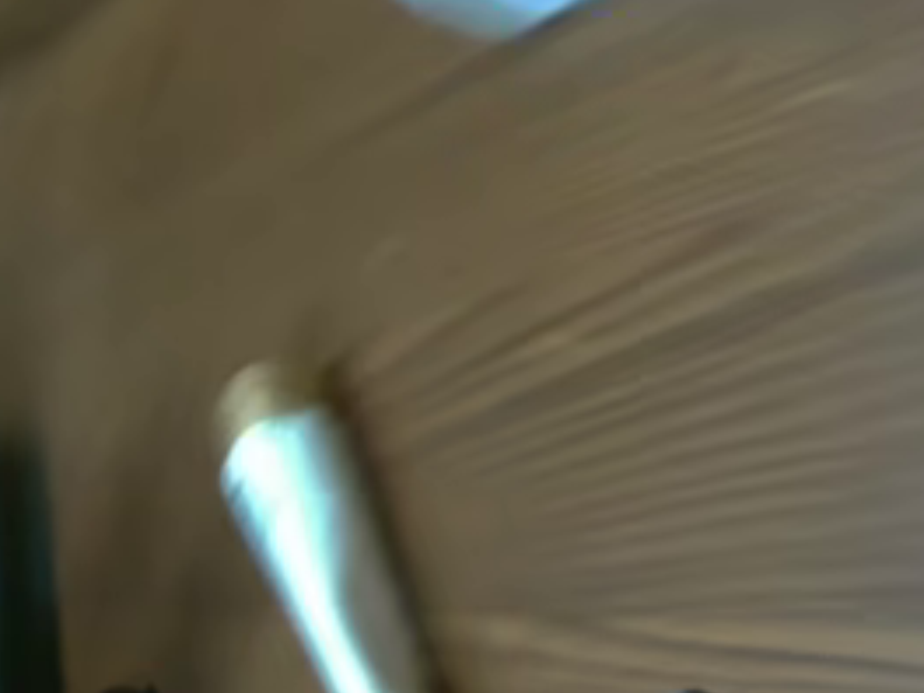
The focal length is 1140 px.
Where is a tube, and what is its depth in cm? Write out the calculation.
Location: (288, 463)
Endpoints: (305, 650), (406, 609)
Apparent size = sqrt((406 - 305)^2 + (650 - 609)^2) = 109 px
Physical size ≈ 4.3 cm
Depth = focal length * physical size / apparent size = 1140 * 4.3 / 109 = 45.0 cm
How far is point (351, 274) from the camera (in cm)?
49.5
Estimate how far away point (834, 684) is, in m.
0.32
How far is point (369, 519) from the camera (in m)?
0.47
